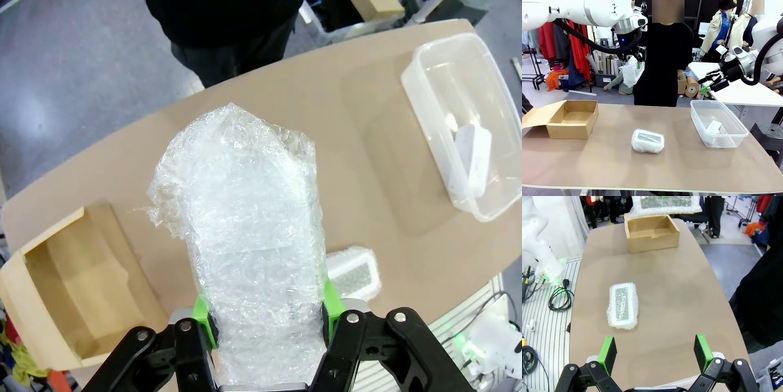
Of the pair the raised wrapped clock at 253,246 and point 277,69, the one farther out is point 277,69.
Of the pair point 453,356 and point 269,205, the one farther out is point 453,356.
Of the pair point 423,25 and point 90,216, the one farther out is point 423,25.
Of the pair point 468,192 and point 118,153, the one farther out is point 118,153.
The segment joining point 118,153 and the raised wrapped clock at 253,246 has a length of 18 inches.
